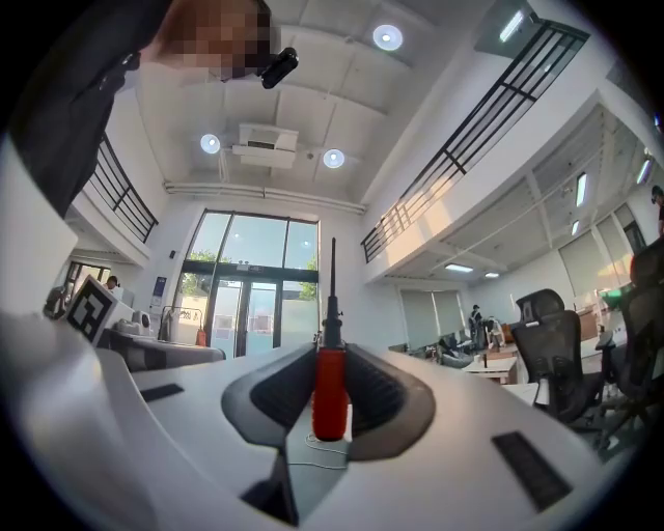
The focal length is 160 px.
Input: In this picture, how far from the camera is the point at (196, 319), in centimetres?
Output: About 271.6 cm from the camera.
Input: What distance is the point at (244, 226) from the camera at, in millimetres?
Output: About 4102 mm from the camera.
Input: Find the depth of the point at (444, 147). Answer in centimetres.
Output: I'd estimate 196.0 cm.
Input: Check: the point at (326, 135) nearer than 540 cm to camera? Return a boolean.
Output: true
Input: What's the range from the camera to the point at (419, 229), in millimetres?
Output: Around 2435 mm.
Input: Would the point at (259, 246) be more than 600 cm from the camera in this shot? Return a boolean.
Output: false
